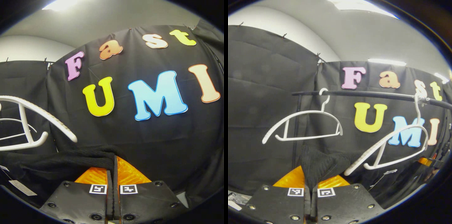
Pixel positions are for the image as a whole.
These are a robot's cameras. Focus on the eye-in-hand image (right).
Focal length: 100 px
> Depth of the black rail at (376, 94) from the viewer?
0.275 meters
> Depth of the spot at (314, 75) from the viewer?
1.191 meters
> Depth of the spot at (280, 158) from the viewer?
0.781 meters
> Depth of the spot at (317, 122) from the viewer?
1.042 meters
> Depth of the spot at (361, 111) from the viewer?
0.990 meters
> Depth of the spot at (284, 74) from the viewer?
0.789 meters
